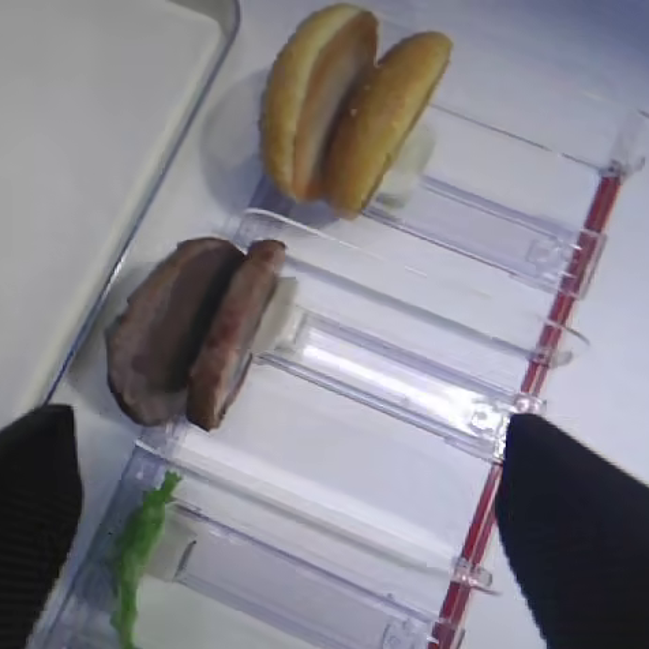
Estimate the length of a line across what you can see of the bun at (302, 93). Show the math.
Actual size: about 3.6 cm
Opposite edges: (268, 80), (340, 108)
Size in pixels = sqrt((340 - 268)^2 + (108 - 80)^2) = 77 px
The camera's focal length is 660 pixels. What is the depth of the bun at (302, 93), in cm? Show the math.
Depth = focal length * actual size / size in pixels = 660 * 3.6 / 77 = 30.9 cm
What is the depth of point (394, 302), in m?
0.362
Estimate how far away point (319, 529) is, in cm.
33.9
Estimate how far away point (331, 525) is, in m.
0.340
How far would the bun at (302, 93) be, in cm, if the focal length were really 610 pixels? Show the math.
Depth = focal length * actual size / size in pixels = 610 * 3.6 / 77 = 28.5 cm
